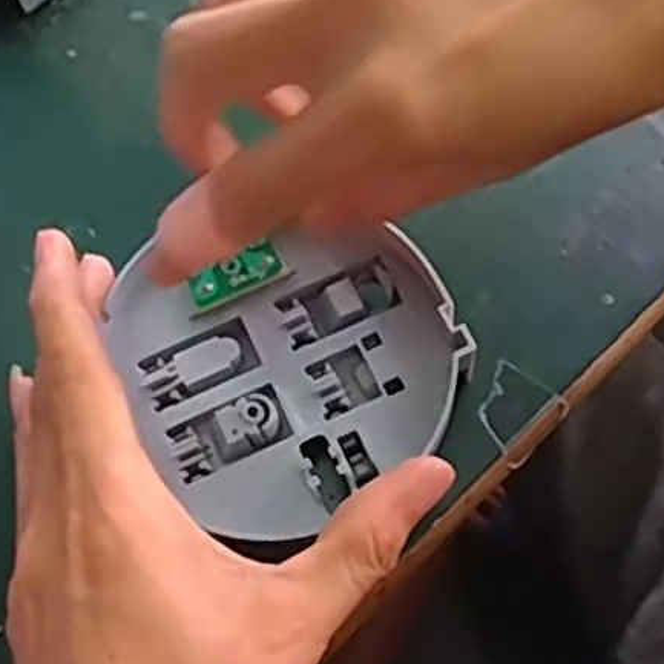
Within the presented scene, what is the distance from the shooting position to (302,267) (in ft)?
0.99

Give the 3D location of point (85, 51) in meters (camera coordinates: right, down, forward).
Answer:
(-0.087, -0.096, 0.355)

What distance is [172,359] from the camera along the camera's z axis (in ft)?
0.95

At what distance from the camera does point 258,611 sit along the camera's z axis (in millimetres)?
227

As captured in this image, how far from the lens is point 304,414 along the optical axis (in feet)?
0.92

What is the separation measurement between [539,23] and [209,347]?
0.13 meters

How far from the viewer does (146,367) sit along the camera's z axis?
29.3 cm

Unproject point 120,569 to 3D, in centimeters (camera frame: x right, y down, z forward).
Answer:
(-4.8, 5.5, 21.5)

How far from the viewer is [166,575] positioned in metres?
0.22

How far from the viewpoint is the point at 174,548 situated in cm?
22.3

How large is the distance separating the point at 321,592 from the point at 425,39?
130mm

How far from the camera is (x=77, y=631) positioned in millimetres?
213

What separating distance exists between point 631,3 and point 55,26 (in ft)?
0.72

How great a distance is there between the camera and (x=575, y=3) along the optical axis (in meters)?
0.21

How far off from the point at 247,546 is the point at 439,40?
134mm

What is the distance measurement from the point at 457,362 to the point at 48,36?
0.20m

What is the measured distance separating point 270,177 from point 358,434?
0.08 m

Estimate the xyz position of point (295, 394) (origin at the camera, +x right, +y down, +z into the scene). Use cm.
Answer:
(-1.1, 2.0, 28.4)
